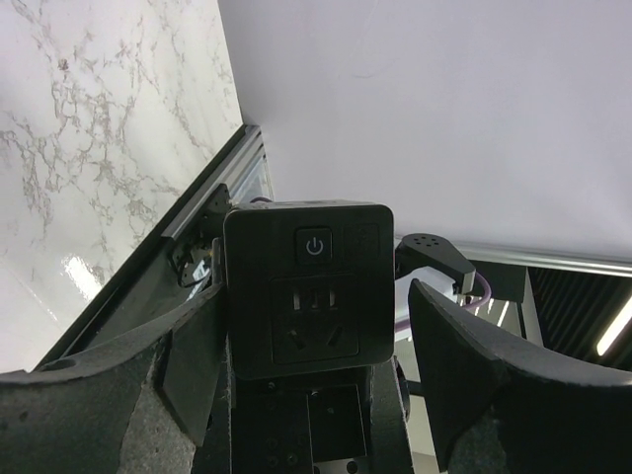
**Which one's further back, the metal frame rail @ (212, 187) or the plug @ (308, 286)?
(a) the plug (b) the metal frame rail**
(b)

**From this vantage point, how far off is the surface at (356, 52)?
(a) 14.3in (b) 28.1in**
(b)

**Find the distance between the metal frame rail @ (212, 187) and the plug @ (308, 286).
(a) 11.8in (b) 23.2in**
(b)

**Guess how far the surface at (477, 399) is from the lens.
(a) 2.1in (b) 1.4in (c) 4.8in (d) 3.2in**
(d)

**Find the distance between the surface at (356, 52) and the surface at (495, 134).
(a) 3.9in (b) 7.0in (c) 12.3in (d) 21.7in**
(c)

